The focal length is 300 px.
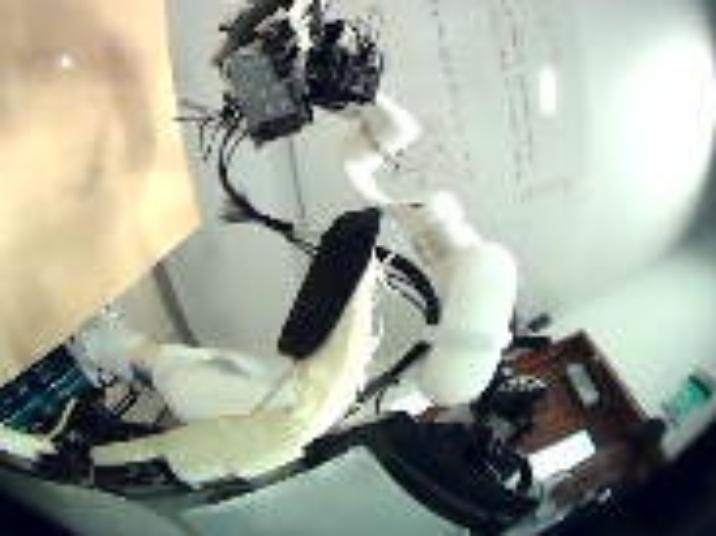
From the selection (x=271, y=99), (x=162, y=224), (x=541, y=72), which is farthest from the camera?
(x=541, y=72)

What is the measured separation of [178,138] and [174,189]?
0.407ft

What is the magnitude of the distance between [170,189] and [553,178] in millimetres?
1360

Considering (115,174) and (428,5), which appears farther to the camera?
(428,5)

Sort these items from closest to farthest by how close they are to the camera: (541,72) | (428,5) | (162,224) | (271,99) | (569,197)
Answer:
(271,99) < (162,224) < (428,5) < (541,72) < (569,197)

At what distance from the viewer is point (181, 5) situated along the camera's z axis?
716 millimetres

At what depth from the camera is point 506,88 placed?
927 millimetres

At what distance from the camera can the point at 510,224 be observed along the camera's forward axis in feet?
4.17

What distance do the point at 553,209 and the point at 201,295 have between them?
1.67 meters

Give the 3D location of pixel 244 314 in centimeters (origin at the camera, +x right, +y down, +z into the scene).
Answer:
(-53.7, 27.6, 160.0)

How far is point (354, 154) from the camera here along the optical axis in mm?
480

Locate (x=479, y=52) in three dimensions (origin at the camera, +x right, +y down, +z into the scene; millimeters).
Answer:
(474, -683, 845)

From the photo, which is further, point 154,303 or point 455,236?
point 154,303

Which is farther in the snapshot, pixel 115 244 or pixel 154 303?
pixel 154 303

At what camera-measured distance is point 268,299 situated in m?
1.52

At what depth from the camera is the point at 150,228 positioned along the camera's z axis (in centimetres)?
56.9

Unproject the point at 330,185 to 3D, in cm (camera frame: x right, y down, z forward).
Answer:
(-10.3, -30.4, 114.8)

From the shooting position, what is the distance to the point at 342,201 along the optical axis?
1.19m

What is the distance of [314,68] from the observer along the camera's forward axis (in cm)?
25.2

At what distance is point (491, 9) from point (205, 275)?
5.601 ft

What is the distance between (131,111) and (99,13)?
8.07 inches

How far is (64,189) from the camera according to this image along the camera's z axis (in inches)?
13.65

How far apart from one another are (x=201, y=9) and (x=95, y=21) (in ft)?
2.41
